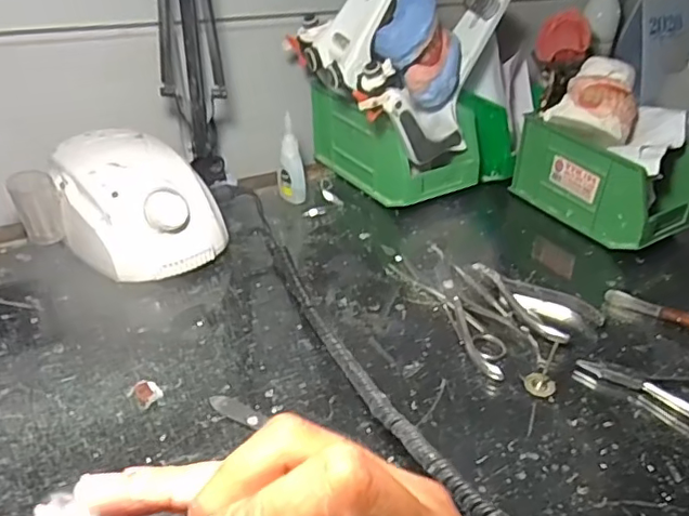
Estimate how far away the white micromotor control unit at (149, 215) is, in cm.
49.9
